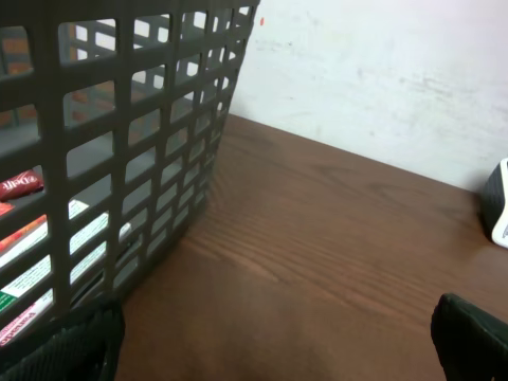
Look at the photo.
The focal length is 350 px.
After flipping this image so left swaps with right, is the basket at x=126, y=101 on the left or right? right
With the camera held level facing north, which way from centre lies the red snack bar at x=24, y=184, west or east? west
